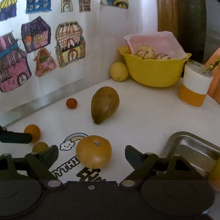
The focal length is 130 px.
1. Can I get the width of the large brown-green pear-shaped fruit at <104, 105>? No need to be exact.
7 centimetres
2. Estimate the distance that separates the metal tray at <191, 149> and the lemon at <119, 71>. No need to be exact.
27 centimetres
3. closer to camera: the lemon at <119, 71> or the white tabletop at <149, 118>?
the white tabletop
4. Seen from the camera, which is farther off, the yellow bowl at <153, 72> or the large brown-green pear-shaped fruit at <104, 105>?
the yellow bowl
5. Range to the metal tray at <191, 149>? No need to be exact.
16 centimetres
